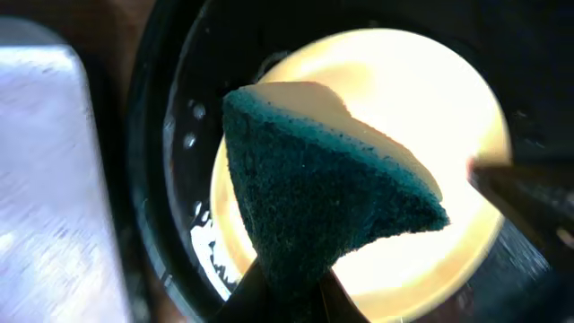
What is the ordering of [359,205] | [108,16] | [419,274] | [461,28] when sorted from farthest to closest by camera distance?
1. [419,274]
2. [461,28]
3. [108,16]
4. [359,205]

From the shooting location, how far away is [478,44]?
0.575ft

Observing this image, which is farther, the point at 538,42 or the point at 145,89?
the point at 538,42

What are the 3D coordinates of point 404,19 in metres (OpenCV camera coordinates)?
(0.066, -0.081, 0.165)

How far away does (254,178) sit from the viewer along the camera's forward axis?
6.8 centimetres

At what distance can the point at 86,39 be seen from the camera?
0.144m

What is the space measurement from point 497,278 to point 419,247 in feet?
0.250

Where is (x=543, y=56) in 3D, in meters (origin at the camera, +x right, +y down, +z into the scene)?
(0.161, -0.067, 0.182)

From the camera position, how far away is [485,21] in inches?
6.79

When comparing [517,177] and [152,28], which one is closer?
[152,28]

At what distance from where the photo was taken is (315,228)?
64mm

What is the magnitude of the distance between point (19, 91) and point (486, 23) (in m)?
0.259

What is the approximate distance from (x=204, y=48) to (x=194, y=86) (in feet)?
0.067

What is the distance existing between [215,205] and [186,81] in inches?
2.86

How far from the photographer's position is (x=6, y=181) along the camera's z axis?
5.99 inches

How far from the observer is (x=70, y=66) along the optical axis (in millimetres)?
144

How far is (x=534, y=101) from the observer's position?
0.189 metres

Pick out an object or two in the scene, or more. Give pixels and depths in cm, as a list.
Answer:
- plate (431,117): 18.2 cm
- sponge (324,187): 6.2 cm
